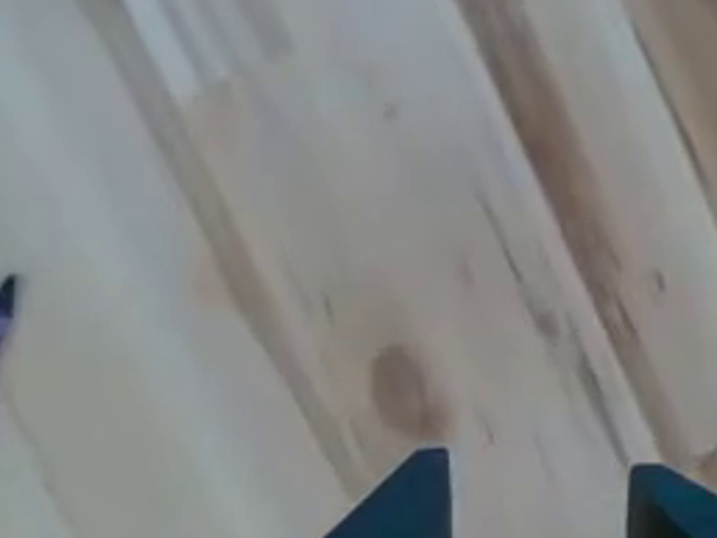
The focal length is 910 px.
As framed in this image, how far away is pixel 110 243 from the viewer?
0.942 ft

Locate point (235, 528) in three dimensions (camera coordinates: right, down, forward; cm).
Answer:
(-3.8, 8.3, 29.0)

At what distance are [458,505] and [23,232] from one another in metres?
0.16

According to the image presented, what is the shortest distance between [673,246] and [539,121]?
56 mm

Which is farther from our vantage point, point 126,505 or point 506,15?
point 126,505

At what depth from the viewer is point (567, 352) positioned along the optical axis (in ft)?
0.90

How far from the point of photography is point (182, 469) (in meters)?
0.29

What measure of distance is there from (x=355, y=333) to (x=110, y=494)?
94 mm

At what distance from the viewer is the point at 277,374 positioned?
284mm

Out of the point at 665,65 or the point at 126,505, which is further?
the point at 126,505

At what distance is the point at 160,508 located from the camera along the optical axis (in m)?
0.29

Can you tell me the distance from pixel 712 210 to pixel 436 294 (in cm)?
8.8

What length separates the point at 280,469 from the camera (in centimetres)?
28.7

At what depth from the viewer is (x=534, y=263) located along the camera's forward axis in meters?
0.27

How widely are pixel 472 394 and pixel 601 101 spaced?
97mm

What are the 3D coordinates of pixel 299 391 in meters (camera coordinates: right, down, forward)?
(-0.017, 0.039, 0.284)

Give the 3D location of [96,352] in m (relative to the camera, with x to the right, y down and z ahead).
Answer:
(-0.080, 0.027, 0.290)

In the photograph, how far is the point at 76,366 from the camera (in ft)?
0.95

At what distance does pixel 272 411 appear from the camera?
0.29 m

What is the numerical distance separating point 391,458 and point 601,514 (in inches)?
2.72
